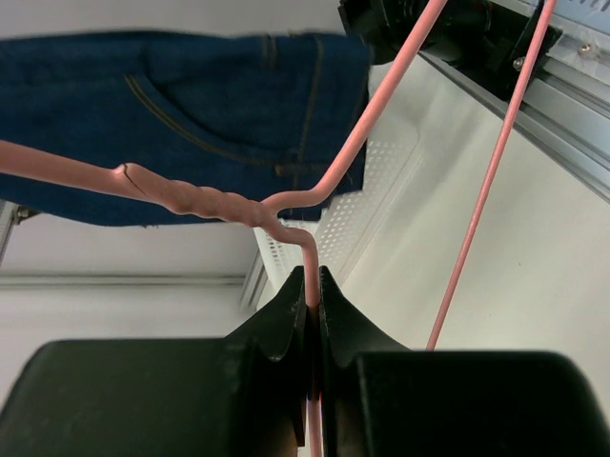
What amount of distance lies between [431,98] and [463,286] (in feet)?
0.766

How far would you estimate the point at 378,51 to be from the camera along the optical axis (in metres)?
0.357

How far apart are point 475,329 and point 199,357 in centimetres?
40.9

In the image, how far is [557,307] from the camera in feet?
1.037

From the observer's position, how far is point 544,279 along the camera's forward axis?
0.327m

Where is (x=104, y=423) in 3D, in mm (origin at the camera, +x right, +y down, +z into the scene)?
(-17, 16, 30)

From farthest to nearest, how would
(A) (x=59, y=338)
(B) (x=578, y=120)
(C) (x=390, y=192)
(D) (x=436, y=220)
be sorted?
(A) (x=59, y=338), (C) (x=390, y=192), (D) (x=436, y=220), (B) (x=578, y=120)

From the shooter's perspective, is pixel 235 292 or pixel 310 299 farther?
pixel 235 292

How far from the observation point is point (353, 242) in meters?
0.566

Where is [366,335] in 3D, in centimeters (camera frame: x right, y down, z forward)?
(1.2, 2.3, 8.1)

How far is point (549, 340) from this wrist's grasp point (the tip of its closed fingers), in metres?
0.280

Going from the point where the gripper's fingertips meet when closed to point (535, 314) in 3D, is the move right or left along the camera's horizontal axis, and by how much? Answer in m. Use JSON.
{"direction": "right", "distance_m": 0.202}

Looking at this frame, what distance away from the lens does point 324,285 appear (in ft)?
0.391

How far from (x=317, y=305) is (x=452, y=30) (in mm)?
355

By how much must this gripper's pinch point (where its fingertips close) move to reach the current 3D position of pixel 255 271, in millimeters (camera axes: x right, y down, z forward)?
(-132, 84, 755)

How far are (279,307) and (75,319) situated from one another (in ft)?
2.926

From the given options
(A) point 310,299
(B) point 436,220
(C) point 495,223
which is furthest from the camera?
(B) point 436,220

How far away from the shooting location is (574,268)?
30.6 centimetres

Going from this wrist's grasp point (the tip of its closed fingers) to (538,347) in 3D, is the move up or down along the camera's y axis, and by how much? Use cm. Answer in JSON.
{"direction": "down", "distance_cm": 8.6}

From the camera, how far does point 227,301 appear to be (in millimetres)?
991

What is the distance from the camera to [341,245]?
1.819ft

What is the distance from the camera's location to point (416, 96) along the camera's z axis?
48.5 centimetres

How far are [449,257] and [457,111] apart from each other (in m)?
0.168

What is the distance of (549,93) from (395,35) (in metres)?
0.149

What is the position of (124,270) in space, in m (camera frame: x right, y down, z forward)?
(-0.450, 0.101, 0.899)

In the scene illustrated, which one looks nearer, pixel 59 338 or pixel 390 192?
pixel 390 192

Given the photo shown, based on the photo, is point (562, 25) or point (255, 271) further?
point (255, 271)
